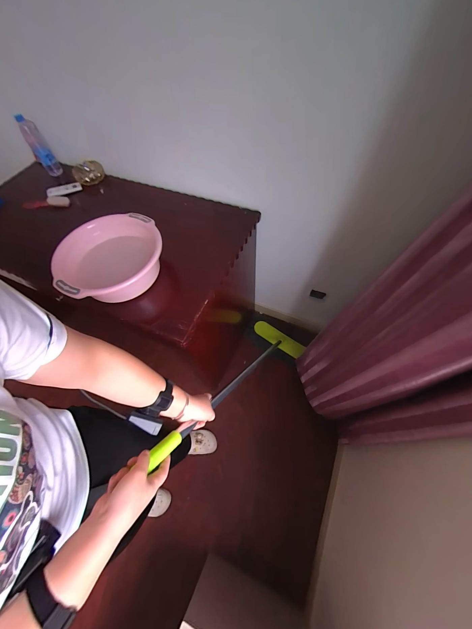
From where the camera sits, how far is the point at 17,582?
26.5 cm

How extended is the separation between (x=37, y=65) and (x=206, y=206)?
0.610 meters

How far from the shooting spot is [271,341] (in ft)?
4.600

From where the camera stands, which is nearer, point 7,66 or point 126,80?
point 126,80

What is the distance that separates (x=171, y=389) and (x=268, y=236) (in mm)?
796

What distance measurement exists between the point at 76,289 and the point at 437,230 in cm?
78.5

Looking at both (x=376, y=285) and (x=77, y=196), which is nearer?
(x=376, y=285)

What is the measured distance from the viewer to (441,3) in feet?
0.989

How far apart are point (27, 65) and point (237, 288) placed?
1109mm

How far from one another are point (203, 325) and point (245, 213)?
0.760m

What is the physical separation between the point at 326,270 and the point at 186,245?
2.101 ft

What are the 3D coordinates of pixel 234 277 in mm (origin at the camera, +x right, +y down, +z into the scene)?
(-11, -210, 1340)

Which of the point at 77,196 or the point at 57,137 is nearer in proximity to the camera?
the point at 57,137

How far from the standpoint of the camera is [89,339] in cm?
37.0

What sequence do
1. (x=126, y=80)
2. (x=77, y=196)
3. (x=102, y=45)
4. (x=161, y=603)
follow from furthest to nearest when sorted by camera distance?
(x=77, y=196) > (x=161, y=603) > (x=126, y=80) > (x=102, y=45)

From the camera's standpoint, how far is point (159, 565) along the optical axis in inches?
38.72

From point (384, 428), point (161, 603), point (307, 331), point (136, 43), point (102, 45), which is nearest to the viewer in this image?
point (136, 43)

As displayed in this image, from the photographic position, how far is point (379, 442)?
2.597ft

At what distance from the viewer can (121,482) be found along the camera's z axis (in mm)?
344

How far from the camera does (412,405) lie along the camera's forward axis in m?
0.611

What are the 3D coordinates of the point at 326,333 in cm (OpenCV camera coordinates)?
(33.9, 7.1, 88.1)

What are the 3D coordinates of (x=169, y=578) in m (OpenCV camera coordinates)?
(-0.270, 1.072, 0.956)

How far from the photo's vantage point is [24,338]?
0.248 metres
